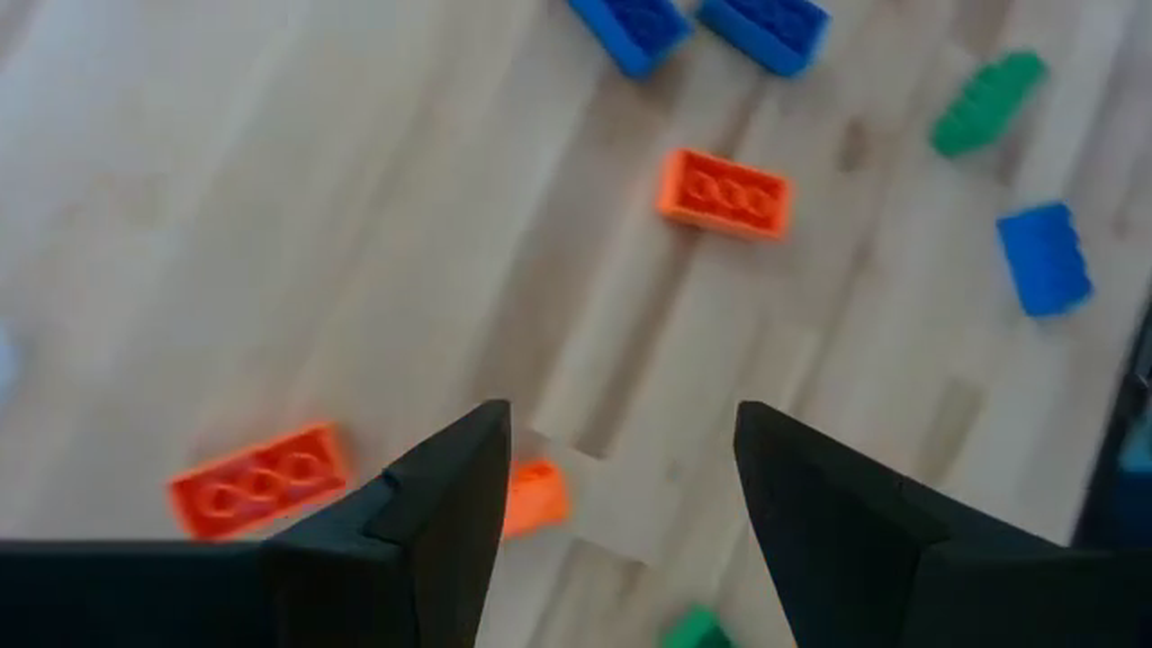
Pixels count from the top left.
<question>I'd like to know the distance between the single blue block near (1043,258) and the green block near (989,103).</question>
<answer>100 millimeters.</answer>
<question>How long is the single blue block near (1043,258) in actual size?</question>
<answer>65 millimeters.</answer>
